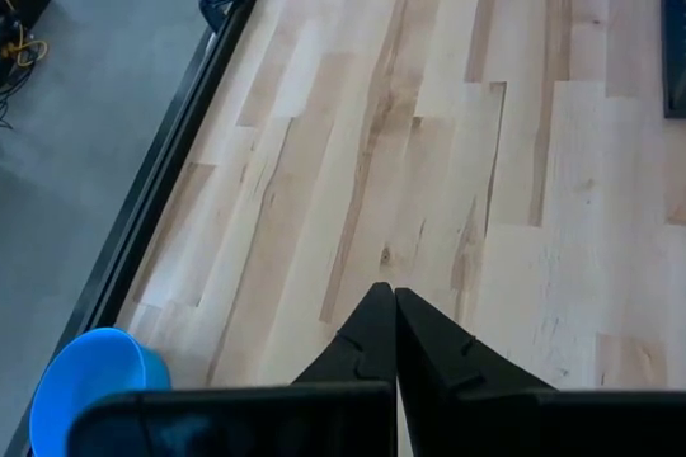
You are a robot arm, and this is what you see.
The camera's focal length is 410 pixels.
Operator question: how far should I jog the arm left/right and up/down to center on the blue mini bowl at <104, 366>?

Go 260 mm left and 202 mm down.

Would the blue mini bowl at <104, 366> remain out ahead of the end effector after it moves 90 mm forward?

Yes

